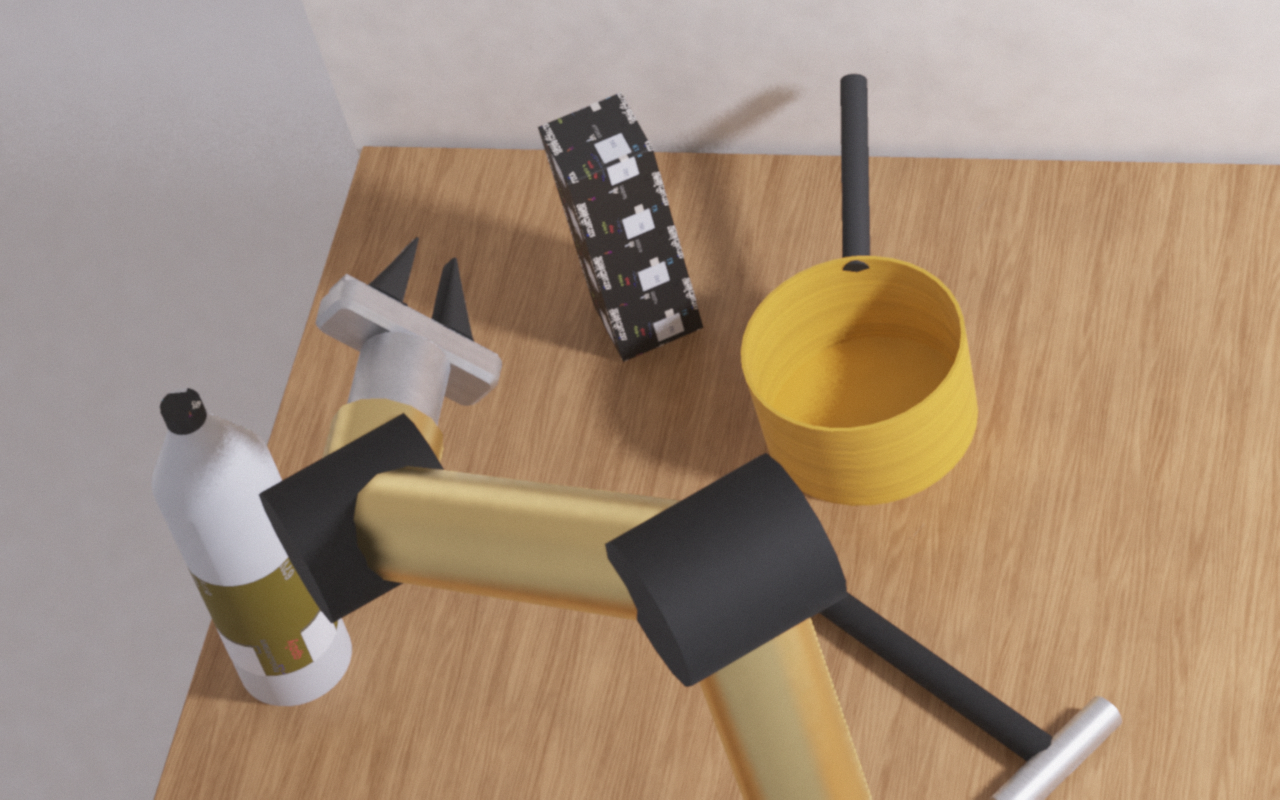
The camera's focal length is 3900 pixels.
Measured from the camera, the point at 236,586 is 2.8 metres away.
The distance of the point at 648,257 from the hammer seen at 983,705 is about 0.5 metres.
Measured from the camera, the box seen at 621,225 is 3.0 metres away.
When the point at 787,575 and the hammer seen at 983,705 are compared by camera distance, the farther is the hammer seen at 983,705.
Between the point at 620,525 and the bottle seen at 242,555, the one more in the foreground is the point at 620,525.
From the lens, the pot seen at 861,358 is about 3.0 metres away.
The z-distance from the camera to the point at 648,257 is 3.0 metres.
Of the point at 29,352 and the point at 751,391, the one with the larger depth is the point at 29,352.
